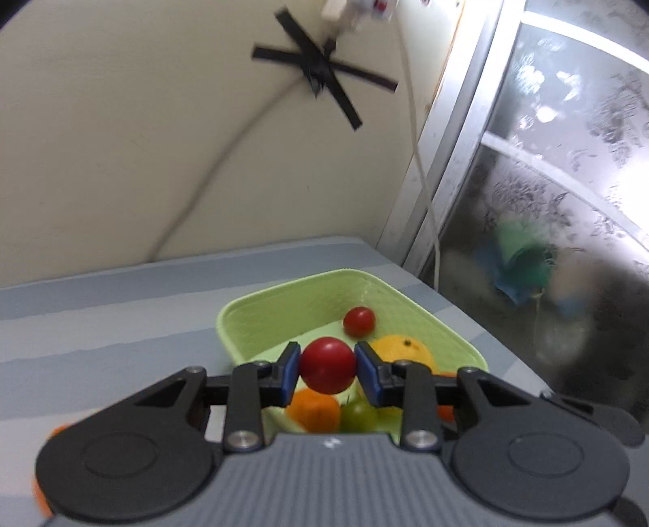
### Camera-to-spot at (311, 101) range?
[A] 72.3cm [B] 32.9cm
B

### What's the depth to the spot at (197, 348)?
[A] 42.8cm [B] 23.0cm
B

### Which has the larger distance to the camera, the spot at (393, 213) or the spot at (102, 139)?
[A] the spot at (393, 213) [B] the spot at (102, 139)
A

